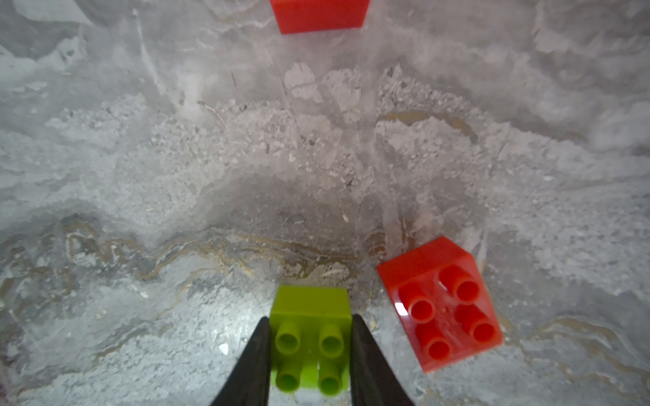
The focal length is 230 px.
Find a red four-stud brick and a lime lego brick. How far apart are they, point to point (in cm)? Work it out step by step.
Red four-stud brick: pixel (442, 303), depth ≈ 8.5 cm
Lime lego brick: pixel (311, 337), depth ≈ 8.4 cm
Gap across the image ≈ 5.0 cm
Depth gap = 8.5 - 8.4 = 0.1 cm
Total distance = √(gap across the image² + depth gap²) = √(5.0² + 0.1²) = 5.0 cm
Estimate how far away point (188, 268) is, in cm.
10.9
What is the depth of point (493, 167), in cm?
9.4
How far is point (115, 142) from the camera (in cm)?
10.1
